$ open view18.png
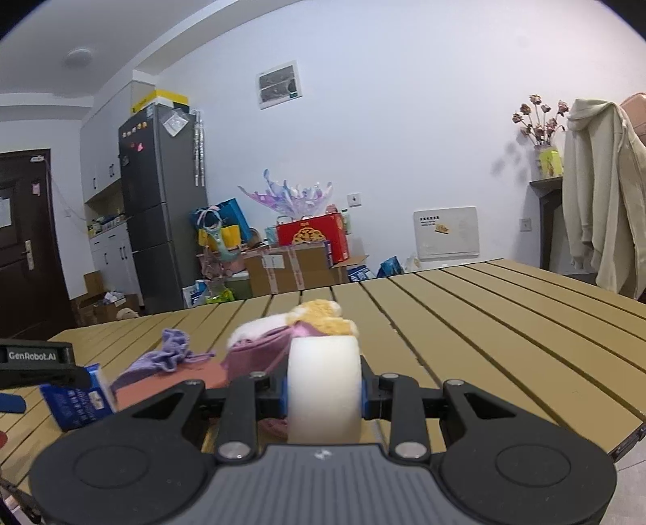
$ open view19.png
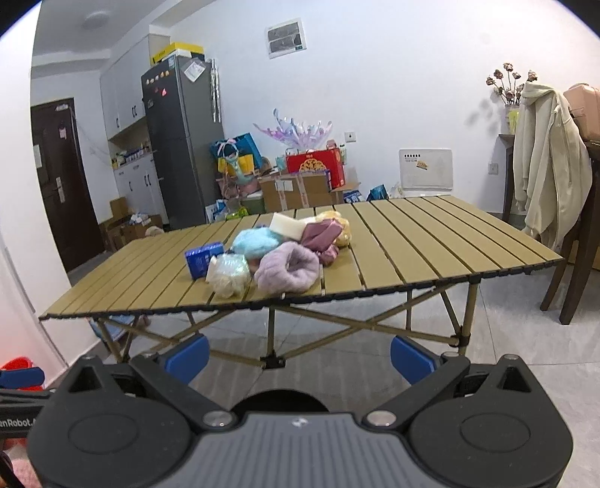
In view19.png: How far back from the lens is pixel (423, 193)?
2.07 m
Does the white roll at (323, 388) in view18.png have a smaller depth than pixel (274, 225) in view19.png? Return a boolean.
true
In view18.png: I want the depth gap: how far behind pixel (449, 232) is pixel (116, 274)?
0.79 m
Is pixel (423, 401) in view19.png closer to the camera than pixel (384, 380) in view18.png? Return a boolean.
true
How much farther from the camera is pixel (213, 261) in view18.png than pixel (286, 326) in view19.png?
0.92 m
